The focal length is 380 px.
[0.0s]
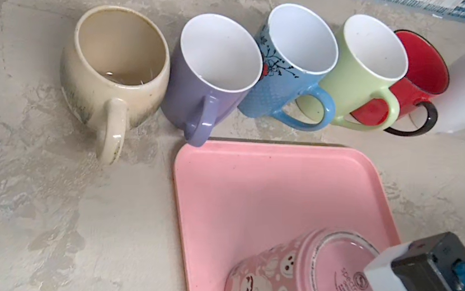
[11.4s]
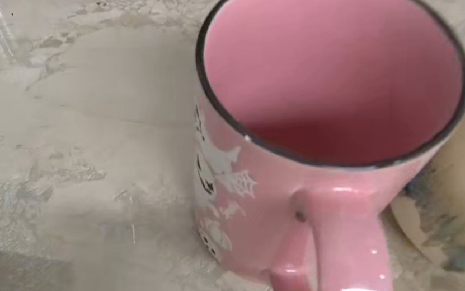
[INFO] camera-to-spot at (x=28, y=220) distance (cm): 21.2
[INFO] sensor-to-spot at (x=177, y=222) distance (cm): 22.3
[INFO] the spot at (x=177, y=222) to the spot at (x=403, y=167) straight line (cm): 13.8
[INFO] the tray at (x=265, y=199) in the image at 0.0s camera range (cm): 42.9
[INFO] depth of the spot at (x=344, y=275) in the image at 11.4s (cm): 10.6
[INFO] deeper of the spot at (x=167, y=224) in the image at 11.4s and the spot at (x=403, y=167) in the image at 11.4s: spot at (x=167, y=224) in the image at 11.4s
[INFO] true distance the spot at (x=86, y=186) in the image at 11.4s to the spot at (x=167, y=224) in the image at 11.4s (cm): 6.0
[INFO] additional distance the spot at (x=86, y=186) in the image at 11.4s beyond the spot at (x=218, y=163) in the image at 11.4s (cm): 9.4
